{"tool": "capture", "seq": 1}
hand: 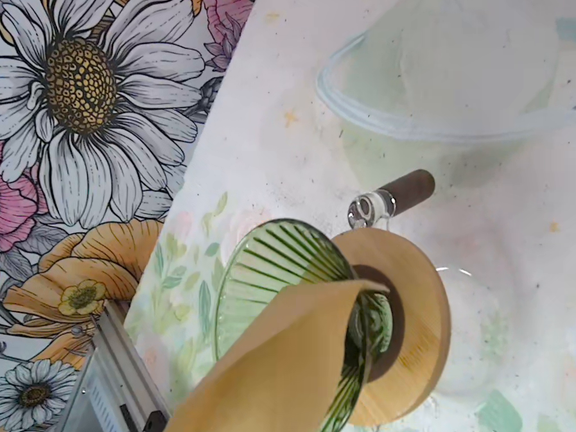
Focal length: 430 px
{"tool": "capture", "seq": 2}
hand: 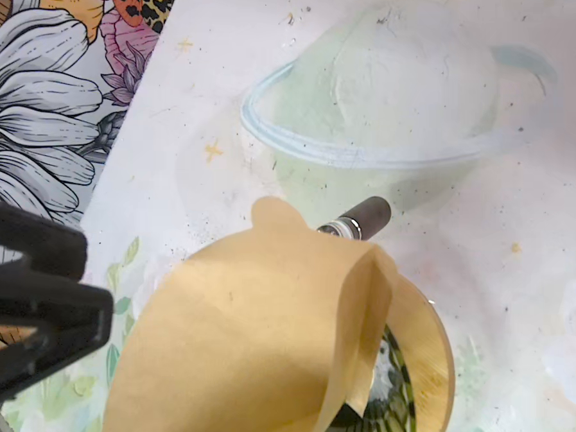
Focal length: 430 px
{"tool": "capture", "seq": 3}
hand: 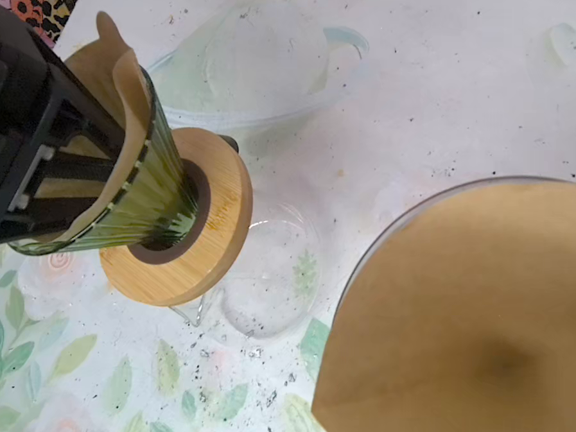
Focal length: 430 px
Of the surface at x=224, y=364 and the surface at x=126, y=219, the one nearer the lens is the surface at x=126, y=219.
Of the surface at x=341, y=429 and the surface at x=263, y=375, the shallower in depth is the surface at x=341, y=429.
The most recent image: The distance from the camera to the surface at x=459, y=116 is 326 millimeters.
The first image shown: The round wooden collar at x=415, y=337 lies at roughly 202 millimeters from the camera.
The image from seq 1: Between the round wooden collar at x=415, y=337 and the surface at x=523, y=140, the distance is 182 millimeters.
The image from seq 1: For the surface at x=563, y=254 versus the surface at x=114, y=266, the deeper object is the surface at x=114, y=266.
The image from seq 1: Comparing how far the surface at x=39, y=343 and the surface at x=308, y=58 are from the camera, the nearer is the surface at x=308, y=58.
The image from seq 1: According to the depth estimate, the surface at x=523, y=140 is 300 millimeters from the camera.
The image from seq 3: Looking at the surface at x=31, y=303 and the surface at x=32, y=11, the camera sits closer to the surface at x=31, y=303.
